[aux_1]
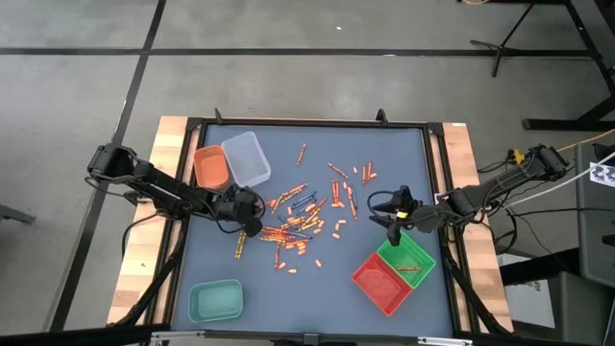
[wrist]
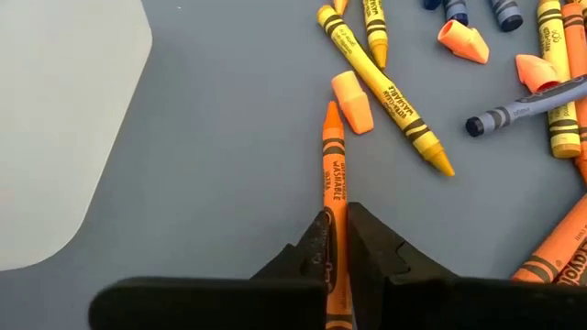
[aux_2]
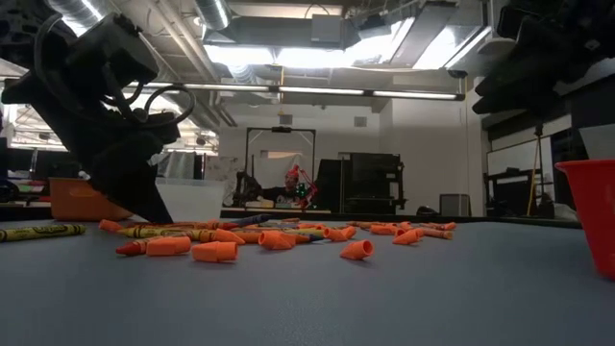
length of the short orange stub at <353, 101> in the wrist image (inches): 1
